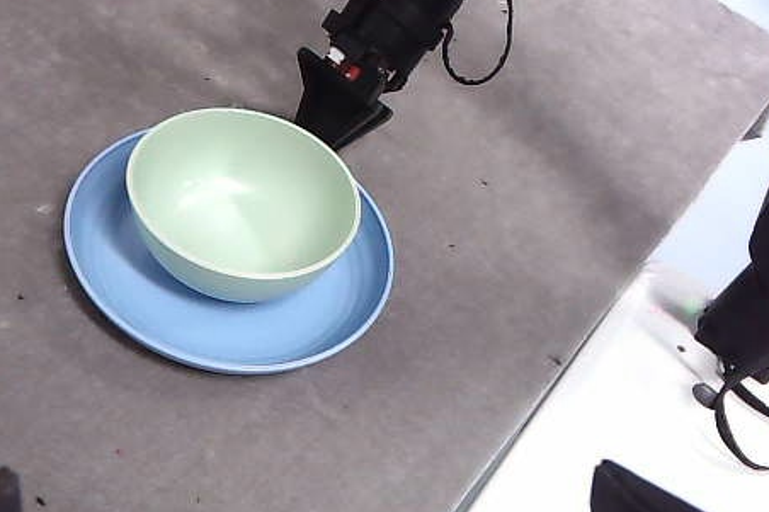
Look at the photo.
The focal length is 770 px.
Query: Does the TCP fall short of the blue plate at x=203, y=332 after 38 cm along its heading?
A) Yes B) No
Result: B
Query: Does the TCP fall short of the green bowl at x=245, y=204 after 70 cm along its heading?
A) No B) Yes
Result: A
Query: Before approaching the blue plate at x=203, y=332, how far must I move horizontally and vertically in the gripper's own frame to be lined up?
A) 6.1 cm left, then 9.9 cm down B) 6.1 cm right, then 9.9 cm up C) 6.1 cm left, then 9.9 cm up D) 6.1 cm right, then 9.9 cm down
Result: A
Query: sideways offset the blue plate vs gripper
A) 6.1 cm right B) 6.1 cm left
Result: B
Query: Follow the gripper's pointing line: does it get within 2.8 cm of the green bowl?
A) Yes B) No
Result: B
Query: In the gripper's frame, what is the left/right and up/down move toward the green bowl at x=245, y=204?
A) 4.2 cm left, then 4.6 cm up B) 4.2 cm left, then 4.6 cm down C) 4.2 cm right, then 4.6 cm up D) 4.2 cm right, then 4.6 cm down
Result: B
